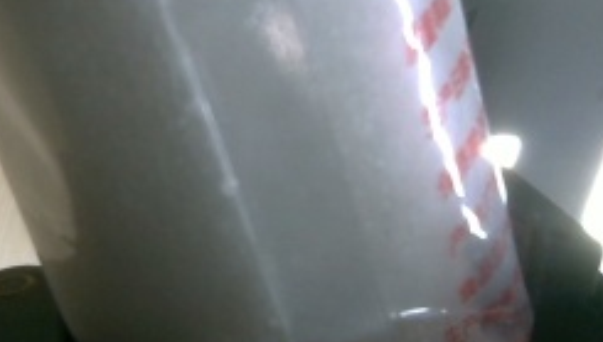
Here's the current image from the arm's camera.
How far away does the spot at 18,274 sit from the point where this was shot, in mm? 73 mm.
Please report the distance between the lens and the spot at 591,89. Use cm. 269.8 cm.
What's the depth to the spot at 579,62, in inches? 108.8 in.
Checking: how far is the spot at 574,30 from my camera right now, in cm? 282.0 cm.
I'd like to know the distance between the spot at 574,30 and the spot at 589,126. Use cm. 52.1 cm.
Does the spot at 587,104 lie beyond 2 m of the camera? Yes.
